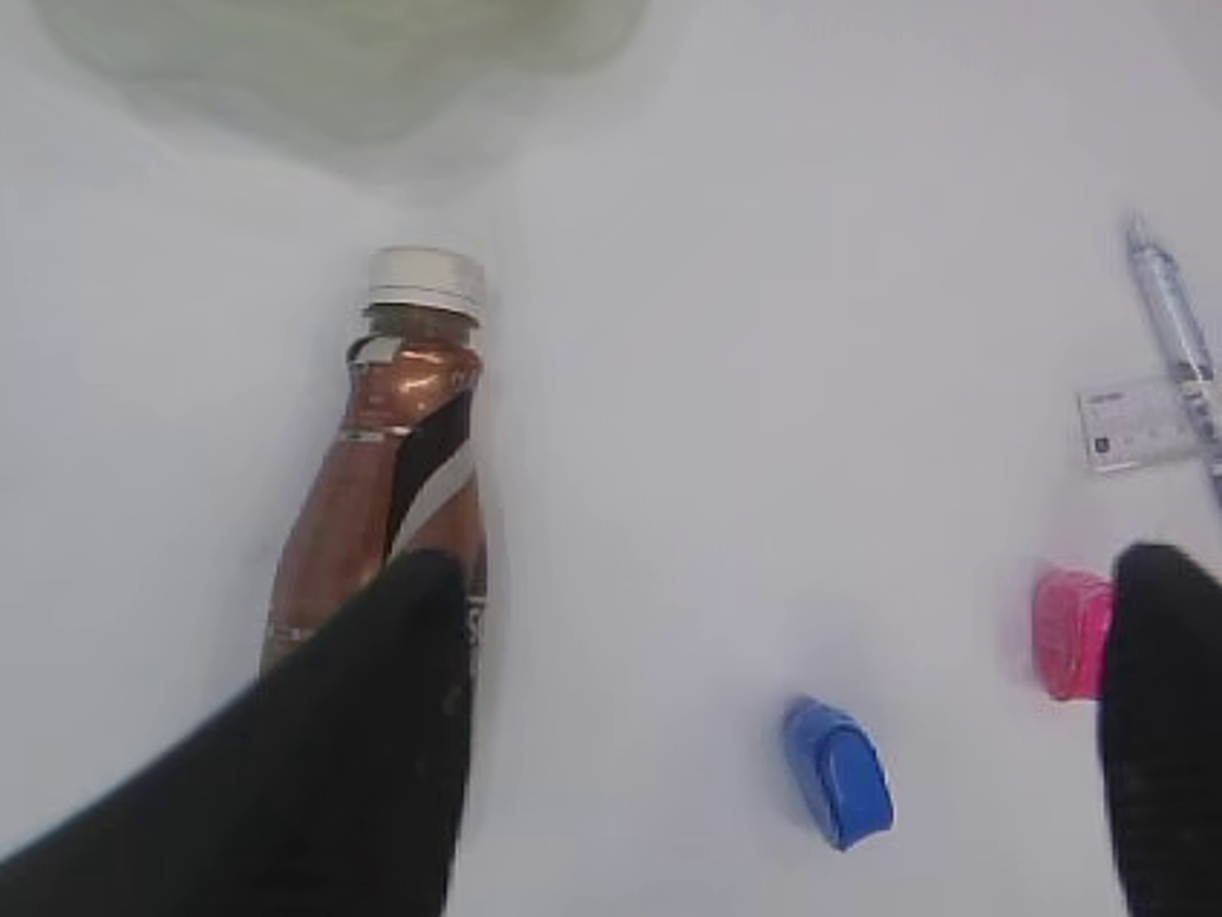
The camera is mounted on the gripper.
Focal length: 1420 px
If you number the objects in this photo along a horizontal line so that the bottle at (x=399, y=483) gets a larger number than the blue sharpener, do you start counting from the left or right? right
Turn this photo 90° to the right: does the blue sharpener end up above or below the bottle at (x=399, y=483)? below
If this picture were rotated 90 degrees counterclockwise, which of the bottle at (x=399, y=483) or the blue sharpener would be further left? the bottle
